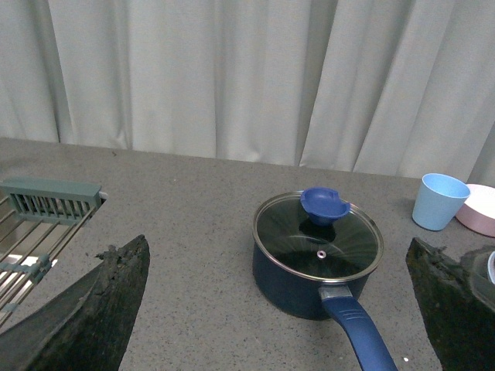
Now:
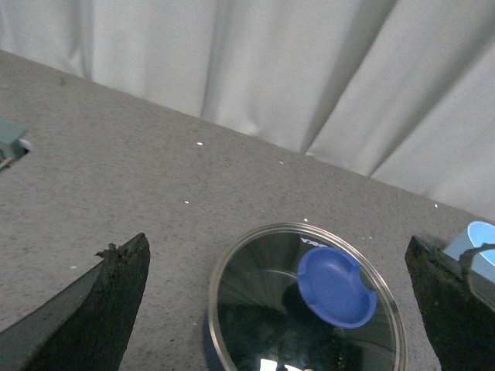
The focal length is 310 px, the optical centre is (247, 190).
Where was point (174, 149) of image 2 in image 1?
[203, 179]
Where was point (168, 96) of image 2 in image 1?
[190, 147]
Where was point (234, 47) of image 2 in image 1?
[231, 102]
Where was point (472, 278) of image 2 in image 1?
on the gripper
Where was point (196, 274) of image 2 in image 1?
[240, 246]
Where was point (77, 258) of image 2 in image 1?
[159, 249]
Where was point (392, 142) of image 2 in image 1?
[359, 140]
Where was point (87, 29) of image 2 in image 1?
[127, 115]
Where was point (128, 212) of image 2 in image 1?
[184, 220]
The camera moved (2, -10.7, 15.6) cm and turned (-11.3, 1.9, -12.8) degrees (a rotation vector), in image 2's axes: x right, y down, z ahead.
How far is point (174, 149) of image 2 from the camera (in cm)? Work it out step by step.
Same point in image 1: (203, 179)
Lens distortion: small
With the camera's turn undone = (203, 179) rotated by (11.3, -1.9, 12.8) degrees = (202, 106)
Shift in y = 106 − 149 = -43 px
Pixels from centre = 106 − 190 = -84 px
Depth = (focal length × move down − pixels from centre × move ahead) / shift = (310 × (-10.7) − (-84) × 15.6) / (-43) = (-3317 − (-1310.4)) / (-43) = -2006.6 / (-43) = 46.7 cm
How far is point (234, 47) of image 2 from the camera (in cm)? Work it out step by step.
Same point in image 1: (231, 102)
Lens distortion: small
With the camera's turn undone = (231, 102) rotated by (11.3, -1.9, 12.8) degrees = (248, 29)
Shift in y = 29 − 47 = -18 px
Pixels from centre = 29 − 190 = -161 px
Depth = (focal length × move down − pixels from centre × move ahead) / shift = (310 × (-10.7) − (-161) × 15.6) / (-18) = (-3317 − (-2511.6)) / (-18) = -805.4 / (-18) = 44.7 cm
